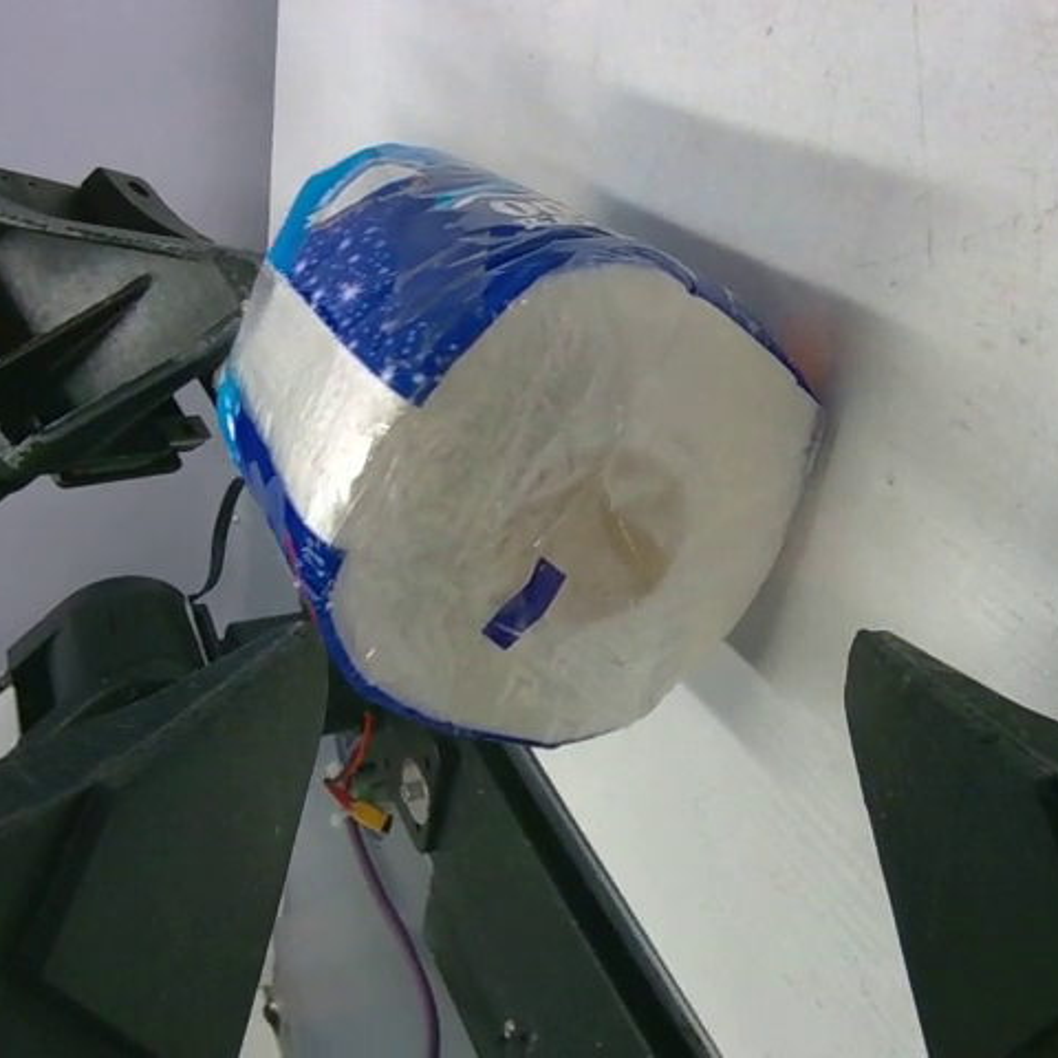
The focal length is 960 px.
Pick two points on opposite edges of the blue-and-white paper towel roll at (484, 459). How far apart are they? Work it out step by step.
True size ≈ 12.3 cm
Edges: (236, 346), (759, 586)
Size in the image = √((759 − 236)² + (586 − 346)²) = 575 px
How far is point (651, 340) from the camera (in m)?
0.173
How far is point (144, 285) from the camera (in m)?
0.235
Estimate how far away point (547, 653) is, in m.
0.190
